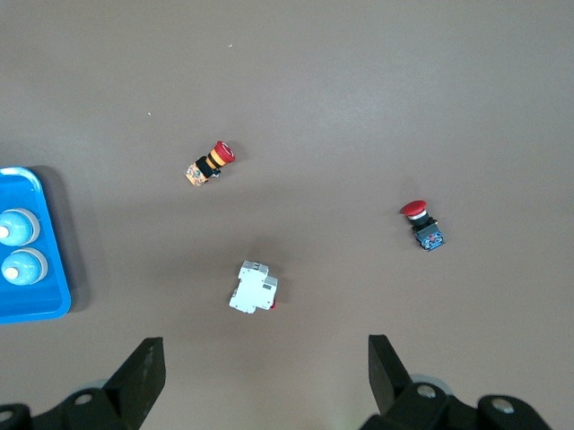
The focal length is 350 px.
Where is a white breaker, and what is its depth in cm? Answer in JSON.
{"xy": [254, 288], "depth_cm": 57.1}
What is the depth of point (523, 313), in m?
0.602
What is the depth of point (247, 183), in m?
0.571
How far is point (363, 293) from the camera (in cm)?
60.4
